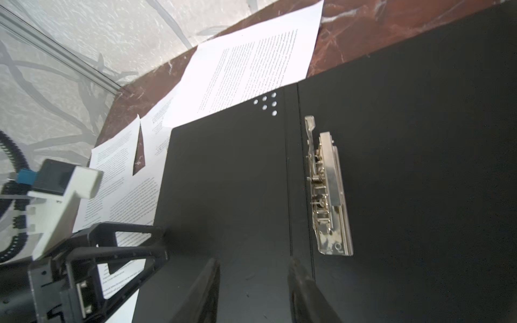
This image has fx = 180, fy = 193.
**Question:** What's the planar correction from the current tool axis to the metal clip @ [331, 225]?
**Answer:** Right: 7.7cm / down: 4.0cm.

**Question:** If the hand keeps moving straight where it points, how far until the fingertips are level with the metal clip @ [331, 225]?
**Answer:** About 6.6cm.

